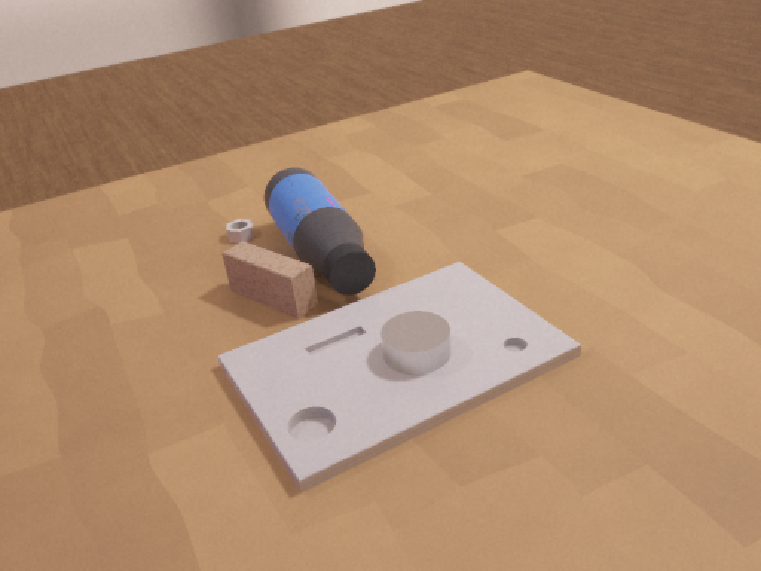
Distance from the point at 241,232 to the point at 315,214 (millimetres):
91
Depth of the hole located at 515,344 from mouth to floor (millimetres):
5
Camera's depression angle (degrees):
32
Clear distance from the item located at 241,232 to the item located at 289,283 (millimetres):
55
